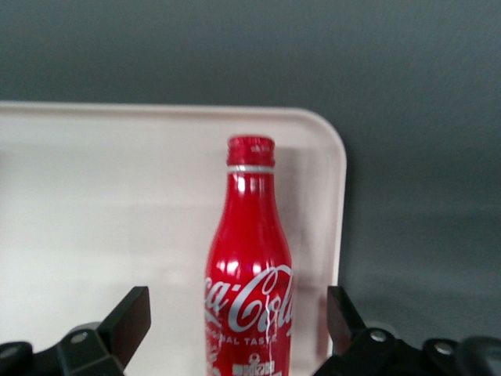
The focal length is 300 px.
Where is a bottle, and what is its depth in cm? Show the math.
Pixel: (250, 274)
Edges: (208, 255), (290, 255)
Span in pixels = 290 − 208 = 82 px
Physical span ≈ 4.7 cm
Distance = focal length × physical span ÷ span in pixels = 300 × 4.7 ÷ 82 = 17.2 cm
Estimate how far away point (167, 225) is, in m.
0.22
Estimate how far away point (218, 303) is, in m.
0.17
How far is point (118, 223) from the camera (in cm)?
22.7
